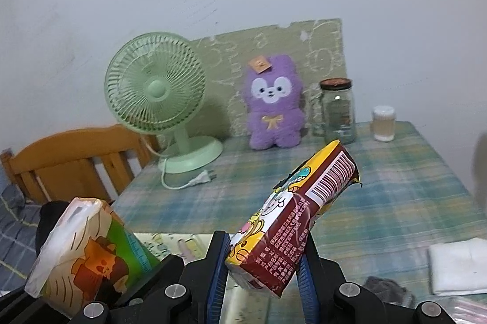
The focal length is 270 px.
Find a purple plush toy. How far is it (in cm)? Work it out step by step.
Position in the image: (272, 92)
Edges: (247, 104), (299, 99)
Span in the image = sqrt((299 - 247)^2 + (104 - 99)^2) = 52 px
Physical span ≈ 12.3 cm
Distance = focal length * physical span / span in the image = 270 * 12.3 / 52 = 63.9 cm
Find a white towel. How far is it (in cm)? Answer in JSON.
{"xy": [463, 267], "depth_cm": 23.4}
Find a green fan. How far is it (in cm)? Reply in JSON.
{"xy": [154, 84], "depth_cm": 48.0}
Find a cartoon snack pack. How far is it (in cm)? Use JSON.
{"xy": [90, 257], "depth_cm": 9.4}
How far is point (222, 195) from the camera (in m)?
0.512
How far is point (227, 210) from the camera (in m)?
0.465
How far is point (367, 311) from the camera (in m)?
0.066
